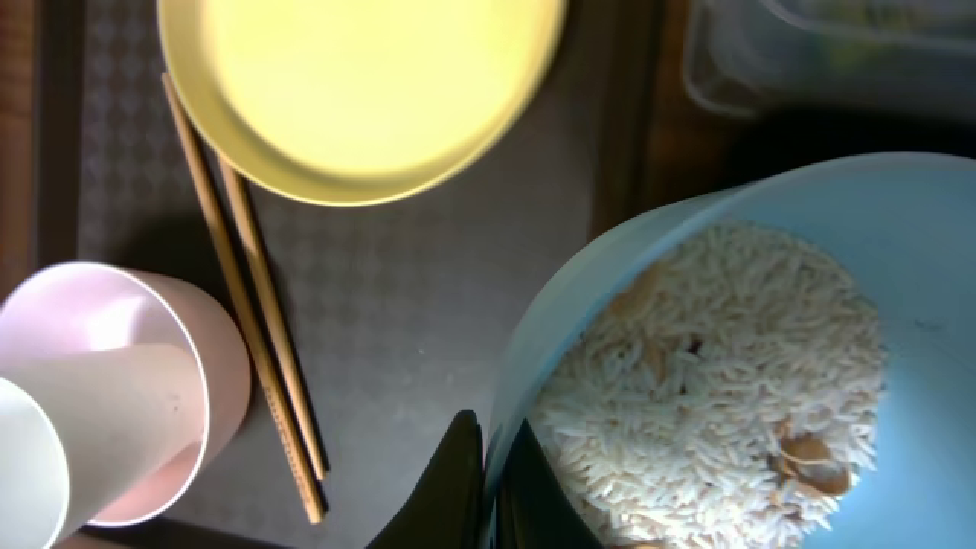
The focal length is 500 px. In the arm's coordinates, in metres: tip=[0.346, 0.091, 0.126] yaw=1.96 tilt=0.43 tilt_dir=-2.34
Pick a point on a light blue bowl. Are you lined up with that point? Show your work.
Light blue bowl: at (906, 241)
Spot straight below the gripper: (537, 338)
Error right in the picture ≈ 0.080 m
Error up in the picture ≈ 0.041 m
Picture right, in the arm's axes = (cos(yaw), sin(yaw)) = (cos(1.96), sin(1.96)) = (-0.379, 0.925)
Picture up, in the arm's axes = (-sin(yaw), cos(yaw)) = (-0.925, -0.379)
Move = error right * picture right + error up * picture up = 0.080 * (-0.379, 0.925) + 0.041 * (-0.925, -0.379) = (-0.068, 0.058) m
New position = tip + move = (0.346, 0.091) + (-0.068, 0.058) = (0.278, 0.149) m
Distance to move = sqrt((-0.068)^2 + 0.058^2) = 0.089 m
Lined up (within 0.02 m)? 0.089 >= 0.02, so no
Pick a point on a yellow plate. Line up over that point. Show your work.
Yellow plate: at (351, 96)
Spot straight below the gripper: (537, 338)
Error right in the picture ≈ -0.086 m
Error up in the picture ≈ 0.110 m
Picture right, in the arm's axes = (cos(yaw), sin(yaw)) = (cos(1.96), sin(1.96)) = (-0.379, 0.925)
Picture up, in the arm's axes = (-sin(yaw), cos(yaw)) = (-0.925, -0.379)
Move = error right * picture right + error up * picture up = -0.086 * (-0.379, 0.925) + 0.110 * (-0.925, -0.379) = (-0.069, -0.121) m
New position = tip + move = (0.346, 0.091) + (-0.069, -0.121) = (0.277, -0.030) m
Distance to move = sqrt((-0.069)^2 + (-0.121)^2) = 0.139 m
Lined up already (within 0.02 m)? 0.139 >= 0.02, so no
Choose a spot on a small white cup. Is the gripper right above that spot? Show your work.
Small white cup: at (102, 412)
Spot straight below the gripper: (537, 338)
Error right in the picture ≈ -0.164 m
Error up in the picture ≈ -0.025 m
Picture right, in the arm's axes = (cos(yaw), sin(yaw)) = (cos(1.96), sin(1.96)) = (-0.379, 0.925)
Picture up, in the arm's axes = (-sin(yaw), cos(yaw)) = (-0.925, -0.379)
Move = error right * picture right + error up * picture up = -0.164 * (-0.379, 0.925) + (-0.025) * (-0.925, -0.379) = (0.085, -0.142) m
New position = tip + move = (0.346, 0.091) + (0.085, -0.142) = (0.431, -0.051) m
Distance to move = sqrt(0.085^2 + (-0.142)^2) = 0.165 m
Lined up (within 0.02 m)? 0.165 >= 0.02, so no
